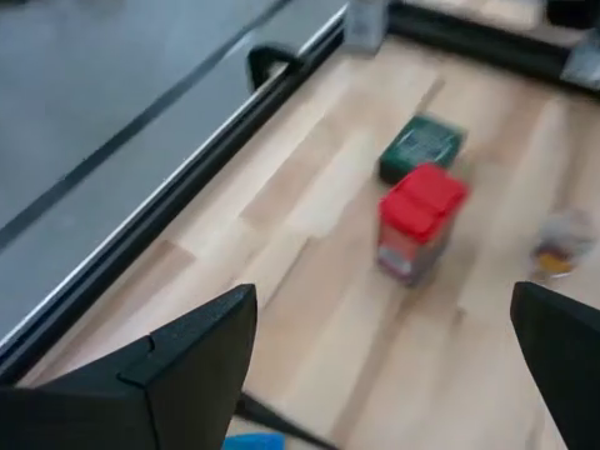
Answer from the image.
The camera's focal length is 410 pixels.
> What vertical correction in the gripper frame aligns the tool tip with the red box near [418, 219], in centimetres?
Down by 3.8 centimetres
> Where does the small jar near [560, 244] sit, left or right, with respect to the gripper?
Right
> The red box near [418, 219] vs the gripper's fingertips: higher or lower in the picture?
Higher
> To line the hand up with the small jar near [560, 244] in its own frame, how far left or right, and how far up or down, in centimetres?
Right by 15.8 centimetres, down by 6.6 centimetres
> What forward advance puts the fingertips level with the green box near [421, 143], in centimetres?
Approx. 31.2 centimetres
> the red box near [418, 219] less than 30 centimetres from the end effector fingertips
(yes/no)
Yes
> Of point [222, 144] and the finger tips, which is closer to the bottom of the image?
The finger tips
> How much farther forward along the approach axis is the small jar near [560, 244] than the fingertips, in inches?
Approx. 7.9 inches
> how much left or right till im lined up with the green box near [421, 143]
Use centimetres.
Right by 6.2 centimetres
